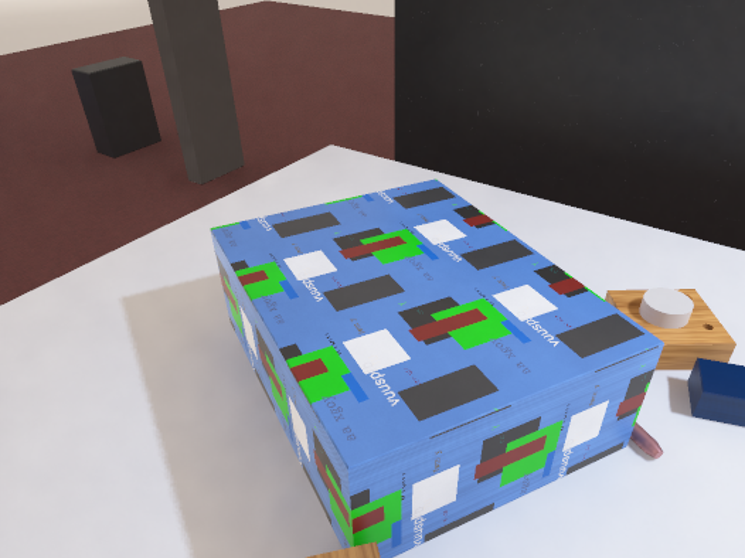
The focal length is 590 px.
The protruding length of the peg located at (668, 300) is 13 mm.
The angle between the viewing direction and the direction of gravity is 57°.
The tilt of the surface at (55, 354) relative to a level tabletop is 0°.
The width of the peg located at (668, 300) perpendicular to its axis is 35 mm.
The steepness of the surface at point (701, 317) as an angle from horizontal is 2°.
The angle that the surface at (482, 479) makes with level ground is 90°.
